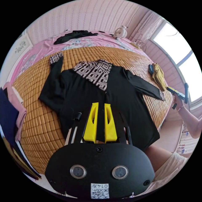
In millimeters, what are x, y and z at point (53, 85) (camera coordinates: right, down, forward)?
(-277, -102, 269)

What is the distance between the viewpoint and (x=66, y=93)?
29.7 cm

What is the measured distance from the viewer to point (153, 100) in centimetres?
48.5

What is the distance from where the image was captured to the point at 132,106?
0.382 metres

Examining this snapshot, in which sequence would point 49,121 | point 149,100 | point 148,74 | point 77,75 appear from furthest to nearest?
point 148,74
point 149,100
point 77,75
point 49,121

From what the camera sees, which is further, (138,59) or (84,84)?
(138,59)

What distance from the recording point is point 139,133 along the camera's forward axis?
0.342 meters

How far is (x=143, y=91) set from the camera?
1.473 feet

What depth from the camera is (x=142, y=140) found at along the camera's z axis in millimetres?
332

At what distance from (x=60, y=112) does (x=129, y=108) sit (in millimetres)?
415

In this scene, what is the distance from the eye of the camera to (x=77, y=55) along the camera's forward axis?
42.1cm

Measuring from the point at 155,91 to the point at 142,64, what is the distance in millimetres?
466

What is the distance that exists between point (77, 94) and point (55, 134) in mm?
259

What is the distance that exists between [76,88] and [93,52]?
0.458 m

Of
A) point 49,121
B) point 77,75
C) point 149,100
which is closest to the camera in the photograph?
point 49,121

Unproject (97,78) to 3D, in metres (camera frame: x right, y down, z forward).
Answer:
(-0.032, -0.157, 0.368)

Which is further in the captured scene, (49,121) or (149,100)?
(149,100)

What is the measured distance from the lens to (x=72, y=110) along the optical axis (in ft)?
0.948

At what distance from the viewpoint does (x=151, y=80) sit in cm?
59.2

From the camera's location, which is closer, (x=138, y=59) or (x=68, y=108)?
(x=68, y=108)

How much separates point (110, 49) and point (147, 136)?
0.984 m

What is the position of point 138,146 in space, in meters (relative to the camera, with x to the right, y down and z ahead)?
(0.266, 0.318, 0.318)

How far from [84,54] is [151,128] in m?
0.907
